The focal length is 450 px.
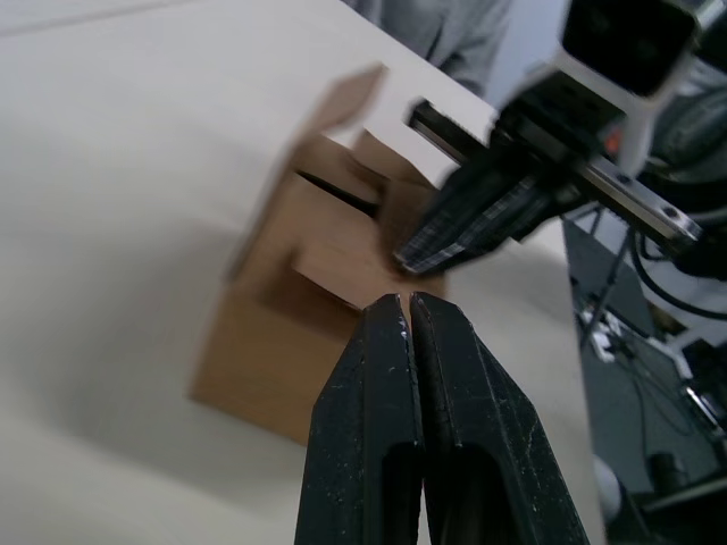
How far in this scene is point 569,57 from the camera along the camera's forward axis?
149 mm

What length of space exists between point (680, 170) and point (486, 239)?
169 mm

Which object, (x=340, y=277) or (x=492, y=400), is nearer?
(x=492, y=400)

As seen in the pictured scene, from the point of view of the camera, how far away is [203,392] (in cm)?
14.6

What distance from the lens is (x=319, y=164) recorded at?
163mm

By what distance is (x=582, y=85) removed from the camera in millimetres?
151

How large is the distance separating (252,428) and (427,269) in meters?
0.082

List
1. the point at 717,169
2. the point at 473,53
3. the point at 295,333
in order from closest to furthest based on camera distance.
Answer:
the point at 295,333
the point at 717,169
the point at 473,53

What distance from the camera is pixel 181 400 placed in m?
0.148

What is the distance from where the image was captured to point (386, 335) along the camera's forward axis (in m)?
0.075

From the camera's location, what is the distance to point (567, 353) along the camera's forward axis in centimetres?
30.7

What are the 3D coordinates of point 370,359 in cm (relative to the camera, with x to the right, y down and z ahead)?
(0.1, 1.4, 6.9)

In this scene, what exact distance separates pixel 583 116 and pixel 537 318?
190 millimetres

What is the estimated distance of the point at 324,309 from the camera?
0.409 feet

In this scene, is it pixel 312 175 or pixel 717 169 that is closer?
pixel 312 175

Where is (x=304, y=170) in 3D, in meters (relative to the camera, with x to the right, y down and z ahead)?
(-0.020, -0.034, 0.157)

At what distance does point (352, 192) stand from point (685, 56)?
0.113 m

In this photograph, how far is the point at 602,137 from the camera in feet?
0.514

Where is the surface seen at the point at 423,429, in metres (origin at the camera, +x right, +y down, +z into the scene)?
(0.009, 0.023, 0.065)

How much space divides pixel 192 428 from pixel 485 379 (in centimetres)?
11.3

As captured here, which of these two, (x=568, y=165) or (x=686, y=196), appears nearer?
(x=568, y=165)

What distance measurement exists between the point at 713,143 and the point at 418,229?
197 mm

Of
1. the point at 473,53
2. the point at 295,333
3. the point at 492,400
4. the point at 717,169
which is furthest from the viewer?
the point at 473,53
